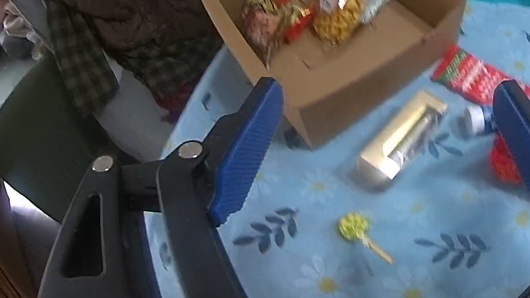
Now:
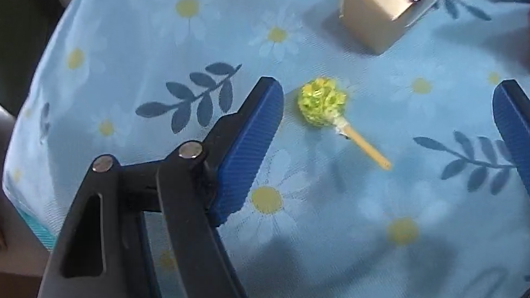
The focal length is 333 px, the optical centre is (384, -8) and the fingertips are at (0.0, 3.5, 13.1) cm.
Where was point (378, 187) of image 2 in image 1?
[394, 271]
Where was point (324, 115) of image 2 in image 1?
[355, 235]
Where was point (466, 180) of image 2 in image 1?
[449, 261]
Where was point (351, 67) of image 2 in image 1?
[369, 202]
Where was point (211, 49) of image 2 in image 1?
[276, 200]
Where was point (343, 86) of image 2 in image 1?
[365, 214]
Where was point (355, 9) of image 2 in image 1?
[367, 170]
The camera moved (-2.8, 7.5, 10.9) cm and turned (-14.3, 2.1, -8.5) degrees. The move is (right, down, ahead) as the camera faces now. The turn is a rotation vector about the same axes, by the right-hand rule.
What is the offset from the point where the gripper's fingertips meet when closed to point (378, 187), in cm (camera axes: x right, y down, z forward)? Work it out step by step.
Match in image 1: (394, 271)
Lens distortion: too large to triangulate
Depth ≈ 15.4 cm
Right of the camera ≈ -0.3 cm
Down from the camera ≈ 10.3 cm
From the fingertips = (right, down, depth) − fingertips = (-0.3, 10.3, 15.4) − (0.0, 3.5, 13.1) = (-0.3, 6.8, 2.3) cm
Would the fingertips close on that exact spot? no
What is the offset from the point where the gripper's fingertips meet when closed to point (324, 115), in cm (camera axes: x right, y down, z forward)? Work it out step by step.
Match in image 1: (355, 235)
Lens distortion: too large to triangulate
Depth ≈ 15.7 cm
Right of the camera ≈ -3.0 cm
Down from the camera ≈ 6.2 cm
From the fingertips = (right, down, depth) − fingertips = (-3.0, 6.2, 15.7) − (0.0, 3.5, 13.1) = (-3.0, 2.7, 2.6) cm
Would the fingertips close on that exact spot? no
